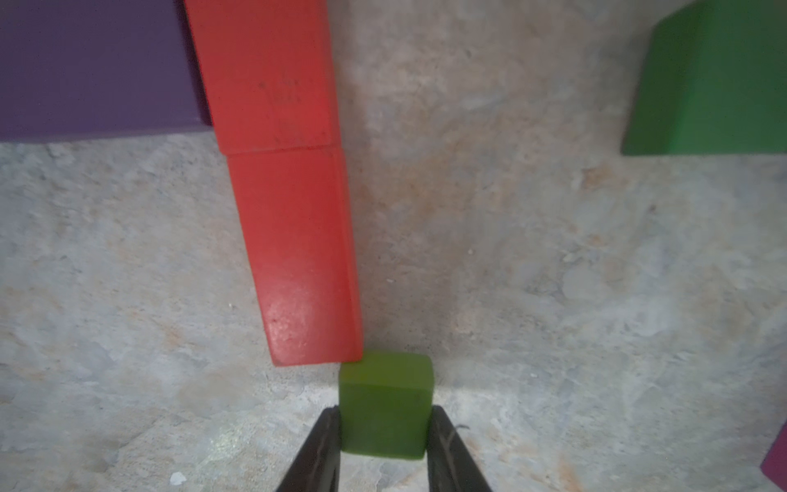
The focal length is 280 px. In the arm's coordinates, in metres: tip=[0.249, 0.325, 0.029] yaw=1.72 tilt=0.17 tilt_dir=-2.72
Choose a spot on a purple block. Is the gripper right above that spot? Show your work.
Purple block: at (93, 68)
Where the gripper would land: (384, 415)
Gap right in the picture ≈ -0.069 m
Gap up in the picture ≈ 0.097 m
Picture right, in the arm's axes = (cos(yaw), sin(yaw)) = (cos(1.72), sin(1.72)) = (-0.149, 0.989)
Picture up, in the arm's axes = (-sin(yaw), cos(yaw)) = (-0.989, -0.149)
Move = gap right × picture right + gap up × picture up = -0.069 × (-0.149, 0.989) + 0.097 × (-0.989, -0.149) = (-0.086, -0.083) m
New position = tip + move = (0.249, 0.325) + (-0.086, -0.083) = (0.163, 0.242) m
Distance to move = √((-0.086)² + (-0.083)²) = 0.120 m
Lined up (within 0.02 m)? 0.120 ≥ 0.02, so no
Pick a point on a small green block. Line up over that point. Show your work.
Small green block: at (385, 396)
Where the gripper would land: (384, 415)
Gap right in the picture ≈ 0.000 m
Gap up in the picture ≈ 0.013 m
Picture right, in the arm's axes = (cos(yaw), sin(yaw)) = (cos(1.72), sin(1.72)) = (-0.149, 0.989)
Picture up, in the arm's axes = (-sin(yaw), cos(yaw)) = (-0.989, -0.149)
Move = gap right × picture right + gap up × picture up = 0.000 × (-0.149, 0.989) + 0.013 × (-0.989, -0.149) = (-0.013, -0.002) m
New position = tip + move = (0.249, 0.325) + (-0.013, -0.002) = (0.236, 0.323) m
Distance to move = √((-0.013)² + (-0.002)²) = 0.013 m
Already lined up (within 0.02 m)? 0.013 < 0.02, so yes
